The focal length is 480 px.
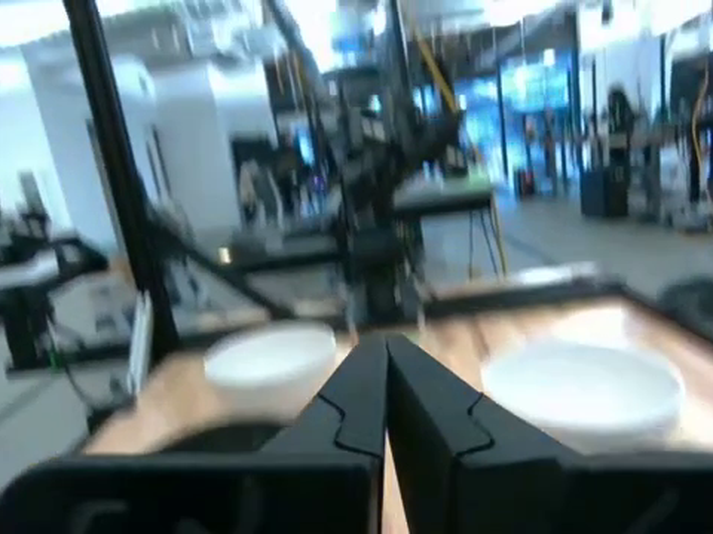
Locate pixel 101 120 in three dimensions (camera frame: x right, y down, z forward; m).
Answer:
(-0.370, -0.212, 0.685)

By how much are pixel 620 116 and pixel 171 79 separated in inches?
174.99

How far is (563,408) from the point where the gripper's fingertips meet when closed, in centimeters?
37.8

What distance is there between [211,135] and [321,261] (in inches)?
160.05

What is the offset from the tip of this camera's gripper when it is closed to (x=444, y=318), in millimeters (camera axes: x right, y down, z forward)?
(132, 62, 659)

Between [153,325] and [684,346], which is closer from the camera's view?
[684,346]

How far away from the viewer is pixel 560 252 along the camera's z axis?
4.066 m

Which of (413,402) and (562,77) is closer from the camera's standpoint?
(413,402)

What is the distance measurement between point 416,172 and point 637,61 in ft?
16.738

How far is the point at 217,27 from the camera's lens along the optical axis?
4599 mm

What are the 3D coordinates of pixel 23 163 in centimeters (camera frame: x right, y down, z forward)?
(-305.9, -94.8, 429.9)

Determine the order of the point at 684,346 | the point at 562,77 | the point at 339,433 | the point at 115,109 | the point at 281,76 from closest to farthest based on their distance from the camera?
the point at 339,433
the point at 684,346
the point at 115,109
the point at 281,76
the point at 562,77

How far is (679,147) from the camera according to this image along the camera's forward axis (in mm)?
4396

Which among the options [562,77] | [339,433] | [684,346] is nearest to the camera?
[339,433]

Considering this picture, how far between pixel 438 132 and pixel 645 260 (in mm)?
3660

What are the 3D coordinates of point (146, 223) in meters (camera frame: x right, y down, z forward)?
(-0.321, -0.067, 0.725)

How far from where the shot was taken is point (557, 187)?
5.307m

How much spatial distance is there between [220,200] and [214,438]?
4781mm

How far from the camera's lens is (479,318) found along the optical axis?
29.55 inches

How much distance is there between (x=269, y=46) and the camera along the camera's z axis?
4.643 meters

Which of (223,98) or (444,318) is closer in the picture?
(444,318)

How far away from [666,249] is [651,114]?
5.224 feet

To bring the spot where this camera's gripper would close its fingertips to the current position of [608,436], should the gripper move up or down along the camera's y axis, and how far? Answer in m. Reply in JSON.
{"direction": "down", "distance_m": 0.099}

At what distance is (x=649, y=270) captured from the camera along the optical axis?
337.5 cm

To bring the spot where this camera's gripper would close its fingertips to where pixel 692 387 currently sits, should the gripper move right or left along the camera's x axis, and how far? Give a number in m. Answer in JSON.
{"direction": "right", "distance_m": 0.332}

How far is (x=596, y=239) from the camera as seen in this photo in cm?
433.3

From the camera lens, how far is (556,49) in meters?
5.037
